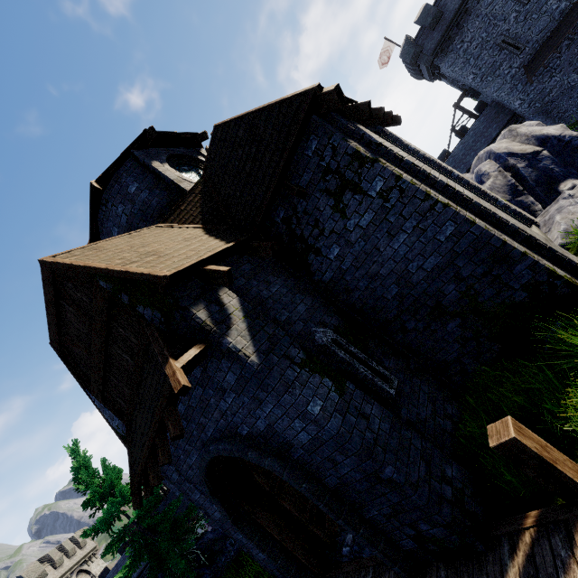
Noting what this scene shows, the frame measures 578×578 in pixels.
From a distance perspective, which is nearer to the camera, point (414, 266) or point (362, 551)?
point (414, 266)

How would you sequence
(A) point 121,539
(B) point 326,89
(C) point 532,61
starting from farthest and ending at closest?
(C) point 532,61 → (A) point 121,539 → (B) point 326,89

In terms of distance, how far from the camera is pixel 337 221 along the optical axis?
6.04m

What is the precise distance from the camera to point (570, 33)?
77.4ft

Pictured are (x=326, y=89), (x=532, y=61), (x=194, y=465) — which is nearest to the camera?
(x=326, y=89)

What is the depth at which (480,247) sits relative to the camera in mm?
5074

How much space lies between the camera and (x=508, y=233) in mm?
5305

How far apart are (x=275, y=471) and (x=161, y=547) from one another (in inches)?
489

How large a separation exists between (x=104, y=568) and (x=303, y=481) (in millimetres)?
46793

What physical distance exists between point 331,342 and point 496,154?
1083 centimetres

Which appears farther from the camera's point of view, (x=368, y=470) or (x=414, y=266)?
(x=414, y=266)

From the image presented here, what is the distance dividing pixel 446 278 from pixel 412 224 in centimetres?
124

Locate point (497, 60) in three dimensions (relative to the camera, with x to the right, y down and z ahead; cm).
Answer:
(1910, -2092, 2652)

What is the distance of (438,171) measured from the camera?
8031mm

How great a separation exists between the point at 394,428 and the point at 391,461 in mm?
551

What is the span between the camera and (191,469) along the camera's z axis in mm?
7207

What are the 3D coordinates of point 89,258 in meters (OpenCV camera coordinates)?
(-4.08, -0.62, 5.91)

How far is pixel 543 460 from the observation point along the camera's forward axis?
3.37 metres

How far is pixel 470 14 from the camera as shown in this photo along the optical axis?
26.0 metres

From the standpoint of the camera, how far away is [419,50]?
2791 cm

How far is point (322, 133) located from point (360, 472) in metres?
5.82

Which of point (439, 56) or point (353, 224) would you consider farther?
point (439, 56)

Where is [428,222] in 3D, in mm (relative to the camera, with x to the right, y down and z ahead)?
(2552, -1214, 5285)
